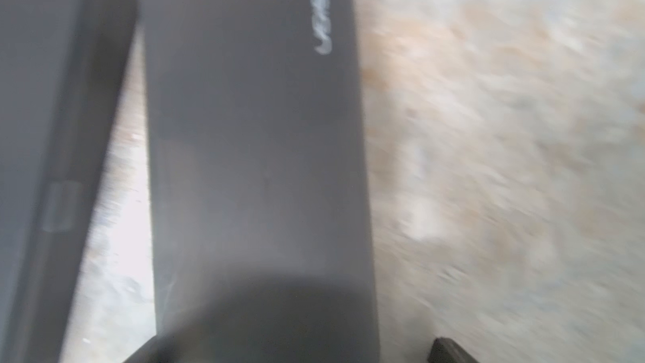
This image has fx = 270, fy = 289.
**Question:** The black case @ (33, 6) is the target. How far do I shift sideways and vertically to align in centimetres?
**Answer:** left: 10.2, then up: 10.1

**Question:** Forward distance along the gripper's axis, fingertips to the black case @ (33, 6) in centimetres?
**Answer:** 5.6

